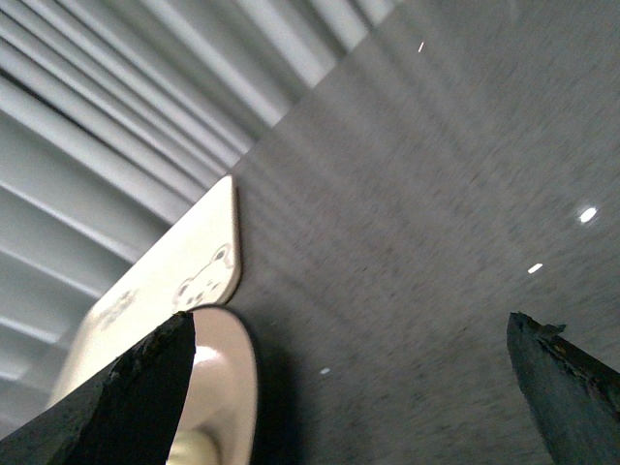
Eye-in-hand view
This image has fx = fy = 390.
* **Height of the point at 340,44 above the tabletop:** 21 mm
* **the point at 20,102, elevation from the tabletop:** 276 mm
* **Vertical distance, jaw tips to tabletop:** 112 mm
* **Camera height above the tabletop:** 181 mm
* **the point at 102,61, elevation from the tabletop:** 234 mm
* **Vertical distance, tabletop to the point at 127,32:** 234 mm
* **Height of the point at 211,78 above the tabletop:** 116 mm
